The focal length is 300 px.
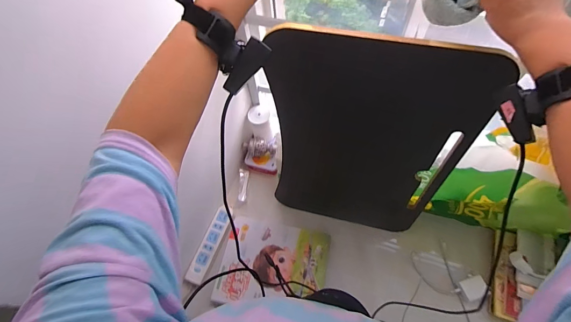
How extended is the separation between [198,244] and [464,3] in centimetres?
83.3

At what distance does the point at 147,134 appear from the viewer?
0.969 feet

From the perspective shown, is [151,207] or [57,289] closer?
[57,289]

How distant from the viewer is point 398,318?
0.78 metres

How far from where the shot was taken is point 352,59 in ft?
1.90

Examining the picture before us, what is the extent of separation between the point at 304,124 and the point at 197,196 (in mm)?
419

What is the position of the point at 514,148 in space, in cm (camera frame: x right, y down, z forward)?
(45.9, -2.4, 60.4)

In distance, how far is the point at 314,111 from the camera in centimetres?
62.9

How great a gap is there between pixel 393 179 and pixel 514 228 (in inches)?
16.40

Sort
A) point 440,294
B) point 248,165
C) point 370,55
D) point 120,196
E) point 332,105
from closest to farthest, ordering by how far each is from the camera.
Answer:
point 120,196
point 370,55
point 332,105
point 440,294
point 248,165

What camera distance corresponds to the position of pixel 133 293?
22.9 centimetres

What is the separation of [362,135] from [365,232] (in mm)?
348

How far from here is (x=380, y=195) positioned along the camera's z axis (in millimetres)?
711

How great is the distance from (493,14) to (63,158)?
605 mm

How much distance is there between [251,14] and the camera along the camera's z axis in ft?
2.30

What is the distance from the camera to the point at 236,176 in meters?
0.99

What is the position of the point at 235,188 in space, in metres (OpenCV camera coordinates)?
(-0.163, 0.090, 0.974)

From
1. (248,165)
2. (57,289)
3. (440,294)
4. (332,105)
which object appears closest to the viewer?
(57,289)

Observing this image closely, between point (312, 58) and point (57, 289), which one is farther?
point (312, 58)

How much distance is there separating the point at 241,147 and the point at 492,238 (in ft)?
2.55

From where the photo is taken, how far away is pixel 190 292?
849 millimetres

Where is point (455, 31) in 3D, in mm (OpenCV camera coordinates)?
(370, -282, 657)

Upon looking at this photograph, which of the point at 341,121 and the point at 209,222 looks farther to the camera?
the point at 209,222
